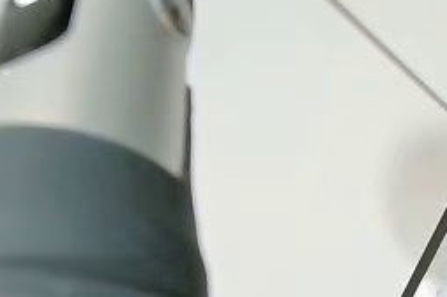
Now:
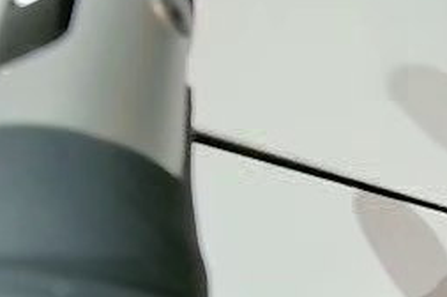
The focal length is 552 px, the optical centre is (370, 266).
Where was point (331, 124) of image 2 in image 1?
out of view
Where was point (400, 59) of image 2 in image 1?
out of view
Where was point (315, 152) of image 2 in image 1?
out of view
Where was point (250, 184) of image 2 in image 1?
out of view
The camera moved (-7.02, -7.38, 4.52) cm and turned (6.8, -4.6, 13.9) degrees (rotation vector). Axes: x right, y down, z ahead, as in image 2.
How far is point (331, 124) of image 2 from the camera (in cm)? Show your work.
Same point in image 1: out of view, so can't triangulate
Estimated depth: about 19.4 cm
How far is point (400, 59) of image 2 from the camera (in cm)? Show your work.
Same point in image 1: out of view, so can't triangulate
Estimated depth: about 21.9 cm
